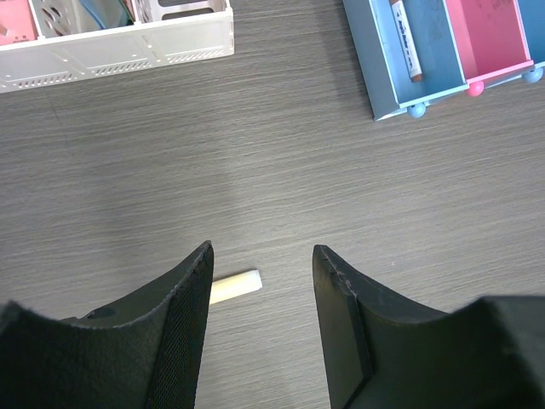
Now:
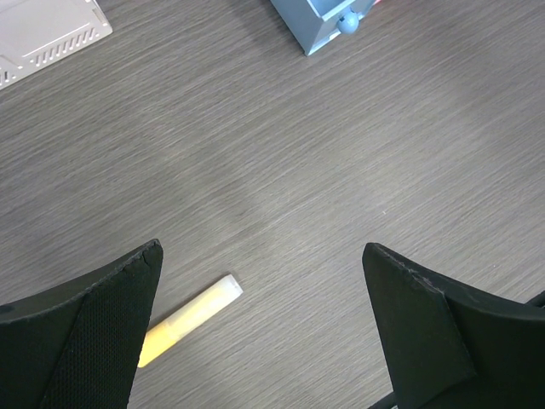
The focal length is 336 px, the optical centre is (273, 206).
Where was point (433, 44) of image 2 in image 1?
[477, 144]
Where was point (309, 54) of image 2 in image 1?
[377, 120]
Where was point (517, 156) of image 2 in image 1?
[515, 255]
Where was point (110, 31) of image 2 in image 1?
[232, 52]
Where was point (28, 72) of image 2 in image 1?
[160, 65]
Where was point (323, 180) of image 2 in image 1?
[353, 221]
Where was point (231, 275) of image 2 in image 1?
[257, 271]
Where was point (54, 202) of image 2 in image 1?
[143, 168]
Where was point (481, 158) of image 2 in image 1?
[485, 247]
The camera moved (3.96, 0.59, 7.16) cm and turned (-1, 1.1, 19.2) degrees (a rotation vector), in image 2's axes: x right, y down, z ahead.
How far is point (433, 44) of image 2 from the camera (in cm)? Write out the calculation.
Match in image 1: (477, 144)
Lens distortion: small
With the camera's turn undone = (477, 144) rotated by (1, -1.1, -19.2) degrees = (437, 76)
Shift in y = 76 − 44 = 32 px
Pixels from centre = 76 − 206 = -130 px
Depth = (focal length × move down − pixels from centre × move ahead) / shift = (336 × 0.59 − (-130) × 7.16) / 32 = (198.24 − (-930.8)) / 32 = 1129.04 / 32 = 35.3 cm
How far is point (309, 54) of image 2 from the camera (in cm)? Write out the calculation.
Match in image 1: (377, 120)
Lens distortion: small
With the camera's turn undone = (377, 120) rotated by (1, -1.1, -19.2) degrees = (336, 86)
Shift in y = 86 − 54 = 32 px
Pixels from centre = 86 − 206 = -120 px
Depth = (focal length × move down − pixels from centre × move ahead) / shift = (336 × 0.59 − (-120) × 7.16) / 32 = (198.24 − (-859.2)) / 32 = 1057.44 / 32 = 33.0 cm
